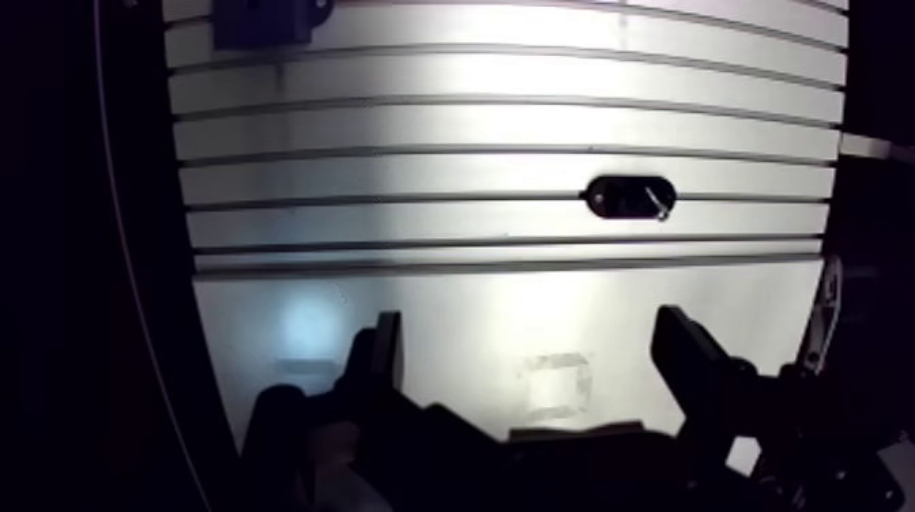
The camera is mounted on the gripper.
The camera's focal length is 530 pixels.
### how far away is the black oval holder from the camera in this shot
Close to 52.2 centimeters.

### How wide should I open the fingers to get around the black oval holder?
4.6 centimeters, roughly.

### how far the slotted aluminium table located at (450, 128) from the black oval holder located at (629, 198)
Best guess: 20.1 centimeters.

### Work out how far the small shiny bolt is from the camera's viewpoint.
51.5 centimeters or so.

